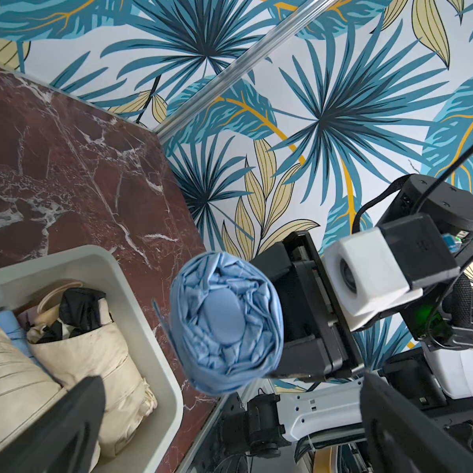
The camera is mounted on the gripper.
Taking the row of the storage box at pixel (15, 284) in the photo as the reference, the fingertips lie below it.
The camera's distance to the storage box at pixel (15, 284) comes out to 231 millimeters.
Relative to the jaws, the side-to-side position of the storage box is 187 millimeters left.
